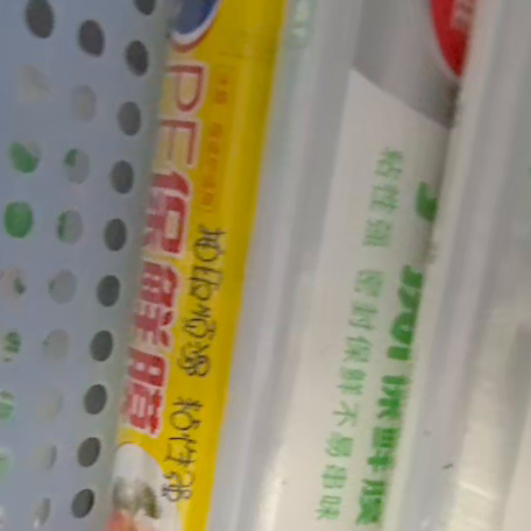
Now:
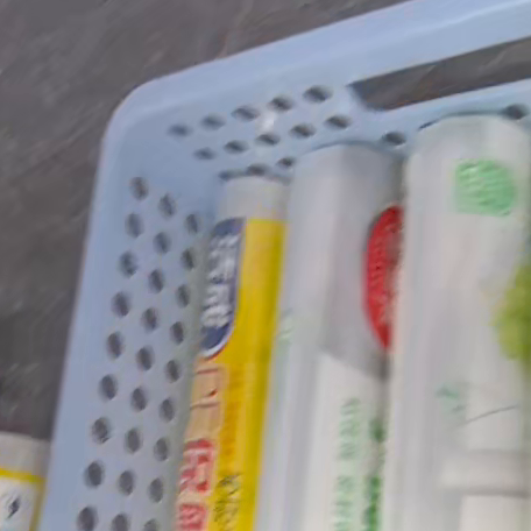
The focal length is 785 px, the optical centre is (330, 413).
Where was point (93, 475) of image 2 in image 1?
[18, 219]
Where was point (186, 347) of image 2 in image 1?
[158, 22]
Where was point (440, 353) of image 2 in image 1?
out of view
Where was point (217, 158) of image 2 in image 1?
out of view
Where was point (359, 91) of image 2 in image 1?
out of view
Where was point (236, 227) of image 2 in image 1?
out of view
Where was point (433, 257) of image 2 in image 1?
out of view
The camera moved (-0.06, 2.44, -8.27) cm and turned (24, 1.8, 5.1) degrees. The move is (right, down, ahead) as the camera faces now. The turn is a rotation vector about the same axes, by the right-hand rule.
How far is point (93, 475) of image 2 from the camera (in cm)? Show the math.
Match in image 1: (18, 219)
Lens distortion: small, but non-square pixels can throw off triangulation
Estimated depth ≈ 27.4 cm
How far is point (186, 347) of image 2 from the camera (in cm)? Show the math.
Match in image 1: (158, 22)
Lens distortion: small, but non-square pixels can throw off triangulation
Estimated depth ≈ 31.4 cm
